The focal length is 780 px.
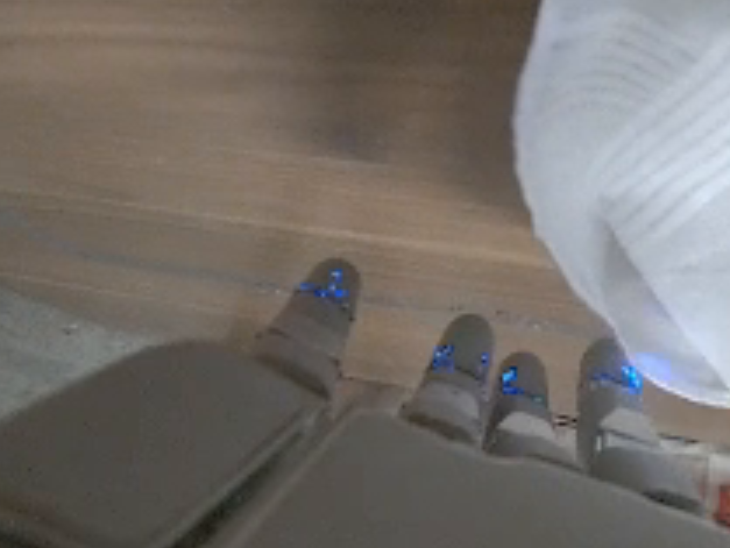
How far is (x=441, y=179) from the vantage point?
24.2 cm

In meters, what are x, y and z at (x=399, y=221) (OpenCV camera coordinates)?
(0.015, -0.017, 0.292)

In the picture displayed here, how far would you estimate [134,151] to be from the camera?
30.8 centimetres

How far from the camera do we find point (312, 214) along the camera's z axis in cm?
31.6

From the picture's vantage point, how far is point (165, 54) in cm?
22.4

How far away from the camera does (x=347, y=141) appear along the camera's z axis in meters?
0.236

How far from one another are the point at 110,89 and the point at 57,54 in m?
0.015

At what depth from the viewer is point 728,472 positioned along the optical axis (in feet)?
1.706

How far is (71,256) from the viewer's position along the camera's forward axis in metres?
0.523

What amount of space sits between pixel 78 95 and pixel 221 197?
0.225ft

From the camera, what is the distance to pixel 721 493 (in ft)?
1.697

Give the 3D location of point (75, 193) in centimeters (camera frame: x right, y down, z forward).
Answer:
(-11.7, -3.2, 38.9)

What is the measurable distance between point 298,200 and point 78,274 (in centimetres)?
30.4

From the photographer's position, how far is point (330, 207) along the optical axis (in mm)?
300

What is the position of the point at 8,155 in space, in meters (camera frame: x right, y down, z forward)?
(-0.131, -0.043, 0.361)
